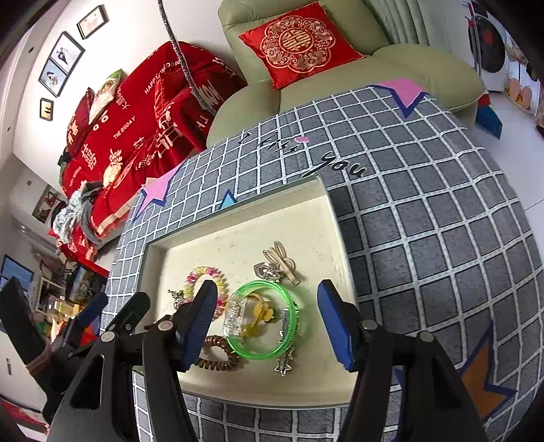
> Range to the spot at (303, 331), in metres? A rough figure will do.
0.17 m
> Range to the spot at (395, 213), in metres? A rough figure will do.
0.18 m
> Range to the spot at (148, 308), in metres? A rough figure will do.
0.15 m
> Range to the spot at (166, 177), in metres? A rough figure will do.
0.48 m
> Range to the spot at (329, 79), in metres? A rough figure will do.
0.57 m
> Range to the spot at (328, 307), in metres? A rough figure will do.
0.10 m
